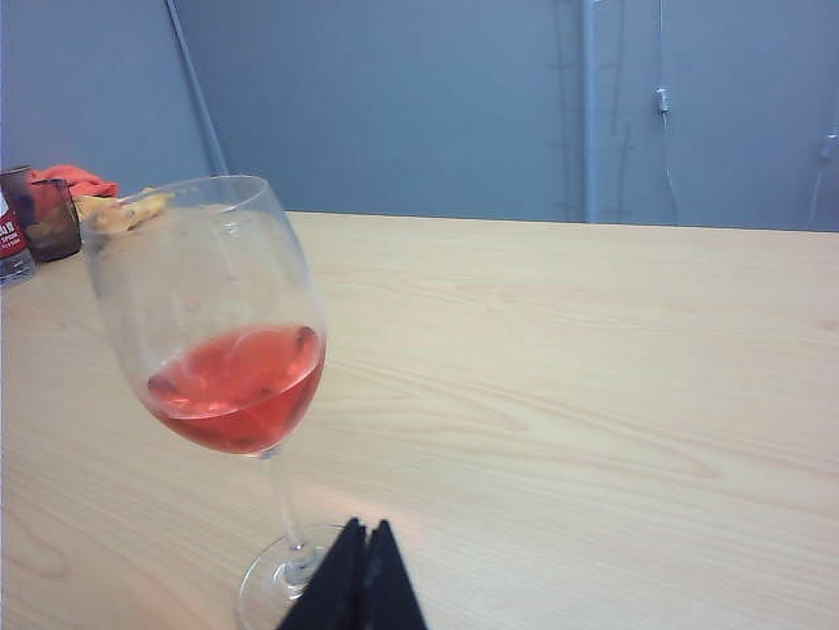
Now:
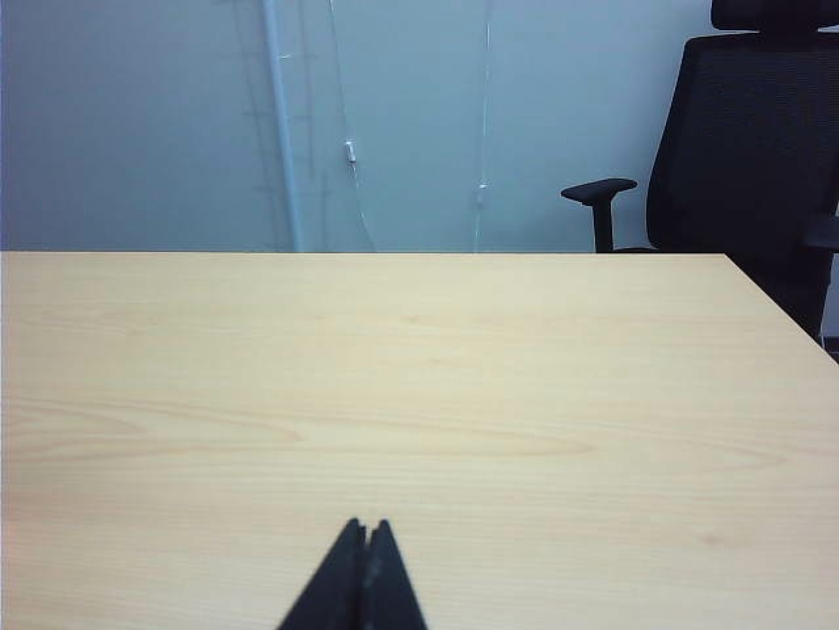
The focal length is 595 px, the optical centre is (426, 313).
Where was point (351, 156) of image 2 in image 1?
[663, 106]
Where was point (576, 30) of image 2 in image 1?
out of view
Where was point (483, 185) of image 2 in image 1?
[833, 135]
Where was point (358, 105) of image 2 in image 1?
[678, 46]
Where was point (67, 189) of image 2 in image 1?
[381, 149]
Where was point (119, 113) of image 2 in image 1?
[430, 75]
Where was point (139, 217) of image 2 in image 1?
[439, 175]
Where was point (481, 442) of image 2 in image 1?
out of view
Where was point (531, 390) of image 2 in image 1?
out of view
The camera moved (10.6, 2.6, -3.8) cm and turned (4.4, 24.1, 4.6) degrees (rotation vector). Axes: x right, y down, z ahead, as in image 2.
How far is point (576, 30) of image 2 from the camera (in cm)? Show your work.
In image 1: out of view, so can't triangulate
Depth: about 172.1 cm
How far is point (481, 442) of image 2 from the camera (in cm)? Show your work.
In image 1: out of view, so can't triangulate
Depth: about 40.2 cm
